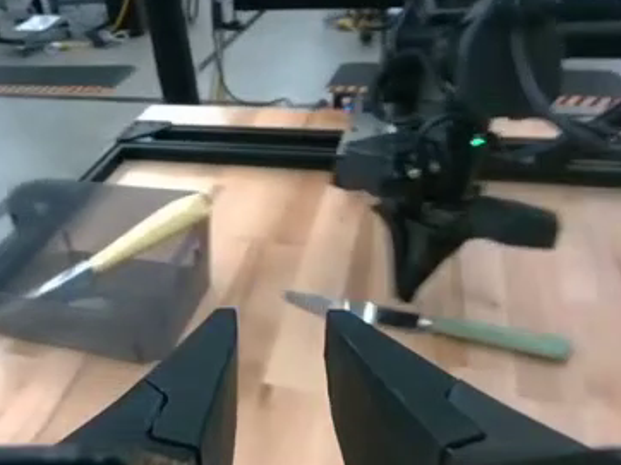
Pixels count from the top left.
Which direction of camera yaw, left or right, would bring the handle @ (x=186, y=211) closer to the middle of the image? Format: JSON
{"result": "left"}
If horizontal pixel positions are counted from the image's left edge, is the handle's value smaller or larger than the gripper's? Format: JSON
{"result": "smaller"}
